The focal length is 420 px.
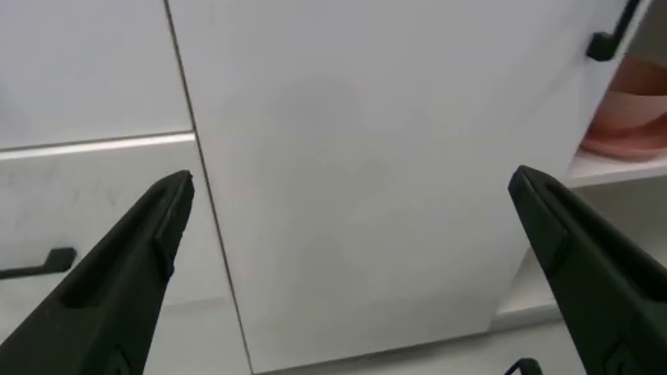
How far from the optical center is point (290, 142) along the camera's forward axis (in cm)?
36.4

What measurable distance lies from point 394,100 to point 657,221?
646 millimetres

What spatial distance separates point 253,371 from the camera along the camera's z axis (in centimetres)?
59.0

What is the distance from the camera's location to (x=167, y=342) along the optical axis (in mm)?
509

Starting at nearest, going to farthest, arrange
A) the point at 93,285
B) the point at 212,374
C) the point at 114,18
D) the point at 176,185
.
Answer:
the point at 93,285 < the point at 176,185 < the point at 114,18 < the point at 212,374

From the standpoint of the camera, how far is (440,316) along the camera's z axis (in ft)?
1.966

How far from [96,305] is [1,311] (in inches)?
18.82

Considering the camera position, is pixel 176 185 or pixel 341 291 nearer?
pixel 176 185

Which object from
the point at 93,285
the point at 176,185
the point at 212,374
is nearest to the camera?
the point at 93,285

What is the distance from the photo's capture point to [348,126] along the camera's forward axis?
36.7 centimetres

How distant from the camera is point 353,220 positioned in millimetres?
437

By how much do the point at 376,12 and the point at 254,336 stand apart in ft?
1.360

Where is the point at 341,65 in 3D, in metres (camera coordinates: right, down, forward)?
(0.006, -0.095, 0.331)

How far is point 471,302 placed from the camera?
0.592 meters

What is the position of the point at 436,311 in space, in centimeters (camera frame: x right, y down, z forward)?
(14.6, 17.8, 58.7)

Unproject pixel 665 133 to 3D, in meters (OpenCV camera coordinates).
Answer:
(0.430, -0.070, 0.548)

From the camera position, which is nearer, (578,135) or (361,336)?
(578,135)

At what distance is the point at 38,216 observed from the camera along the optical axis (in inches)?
14.18

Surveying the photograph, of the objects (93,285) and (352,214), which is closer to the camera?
(93,285)

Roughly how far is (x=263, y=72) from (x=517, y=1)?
0.204 meters

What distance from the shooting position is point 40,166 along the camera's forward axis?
0.332 m

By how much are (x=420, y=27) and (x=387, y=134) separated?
94mm

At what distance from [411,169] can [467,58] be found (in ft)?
0.370
